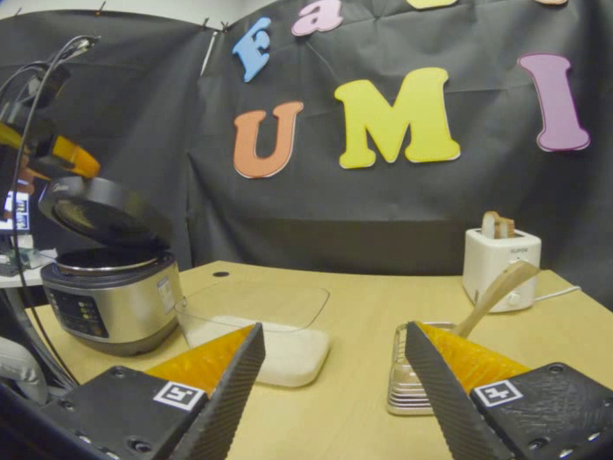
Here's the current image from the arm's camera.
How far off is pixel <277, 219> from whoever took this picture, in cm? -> 97.4 cm
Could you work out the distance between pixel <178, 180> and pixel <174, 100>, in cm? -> 41.6 cm
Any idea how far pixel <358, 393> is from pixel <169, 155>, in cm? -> 120.2 cm
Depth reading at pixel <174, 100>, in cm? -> 106.1 cm
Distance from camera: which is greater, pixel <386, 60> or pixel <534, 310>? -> Pixel <386, 60>
